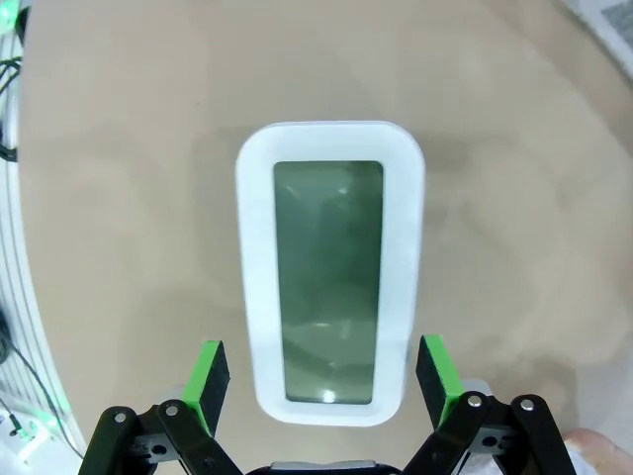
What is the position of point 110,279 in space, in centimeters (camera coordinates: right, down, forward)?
(-13.2, 2.2, 20.3)

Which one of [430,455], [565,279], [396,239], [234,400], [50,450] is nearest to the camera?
[430,455]

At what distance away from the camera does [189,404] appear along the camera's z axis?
0.318 feet

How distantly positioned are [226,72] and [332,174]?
87 millimetres

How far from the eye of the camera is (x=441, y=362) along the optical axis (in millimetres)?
114

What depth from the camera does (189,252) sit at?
0.192 metres

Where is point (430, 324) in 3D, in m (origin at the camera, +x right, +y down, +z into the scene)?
(0.063, 0.044, 0.191)

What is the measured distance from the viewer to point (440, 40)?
0.149 meters

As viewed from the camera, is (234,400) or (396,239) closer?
(396,239)

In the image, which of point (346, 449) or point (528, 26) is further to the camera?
point (346, 449)

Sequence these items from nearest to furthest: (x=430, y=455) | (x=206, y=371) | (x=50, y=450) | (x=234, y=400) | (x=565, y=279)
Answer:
1. (x=430, y=455)
2. (x=206, y=371)
3. (x=565, y=279)
4. (x=234, y=400)
5. (x=50, y=450)

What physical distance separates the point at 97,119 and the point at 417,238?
186mm

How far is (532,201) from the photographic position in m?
0.166

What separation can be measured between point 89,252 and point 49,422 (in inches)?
19.98

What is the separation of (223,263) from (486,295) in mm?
146

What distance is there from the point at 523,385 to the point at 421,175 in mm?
170

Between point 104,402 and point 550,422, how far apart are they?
0.299 metres

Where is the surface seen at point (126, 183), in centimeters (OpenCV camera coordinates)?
(-10.9, -3.5, 18.4)

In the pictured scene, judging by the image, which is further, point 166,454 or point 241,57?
point 241,57

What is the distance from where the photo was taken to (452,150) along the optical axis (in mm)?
164

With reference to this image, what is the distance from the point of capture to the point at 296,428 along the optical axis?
0.222 m

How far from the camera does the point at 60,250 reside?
0.202 metres

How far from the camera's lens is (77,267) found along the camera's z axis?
204 mm
